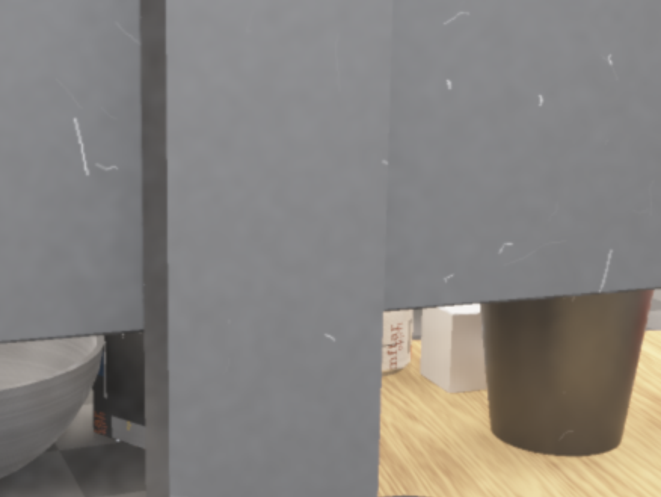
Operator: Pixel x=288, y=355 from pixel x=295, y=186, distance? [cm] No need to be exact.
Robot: 4 centimeters
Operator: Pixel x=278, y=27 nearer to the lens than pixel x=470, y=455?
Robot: yes
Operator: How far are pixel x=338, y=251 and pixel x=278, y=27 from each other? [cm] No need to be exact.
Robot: 6 centimeters
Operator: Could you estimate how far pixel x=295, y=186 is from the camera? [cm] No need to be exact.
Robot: 27 centimeters
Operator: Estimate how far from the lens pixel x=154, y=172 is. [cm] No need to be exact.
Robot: 26 centimeters
